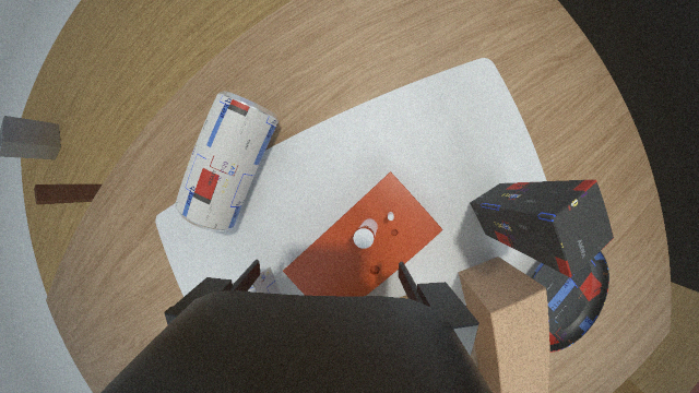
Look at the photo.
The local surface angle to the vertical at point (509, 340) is 90 degrees.
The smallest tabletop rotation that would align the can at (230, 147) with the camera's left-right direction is 64 degrees.
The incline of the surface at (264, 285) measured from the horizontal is 90 degrees.
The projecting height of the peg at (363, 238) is 0.055 m.
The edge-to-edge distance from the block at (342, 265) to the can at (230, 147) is 0.065 m.
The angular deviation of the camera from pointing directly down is 9 degrees.
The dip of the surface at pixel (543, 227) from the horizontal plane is 90 degrees.
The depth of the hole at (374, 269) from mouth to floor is 0.008 m.
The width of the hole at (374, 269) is 0.009 m.
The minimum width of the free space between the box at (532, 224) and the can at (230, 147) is 0.193 m.
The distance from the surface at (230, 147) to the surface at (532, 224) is 0.224 m.
